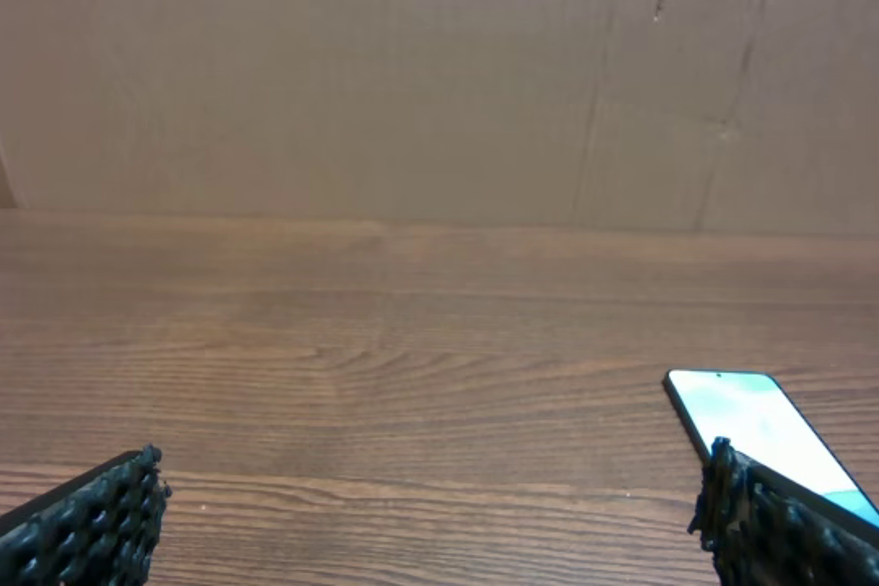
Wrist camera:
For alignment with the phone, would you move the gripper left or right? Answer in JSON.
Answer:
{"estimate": "right"}
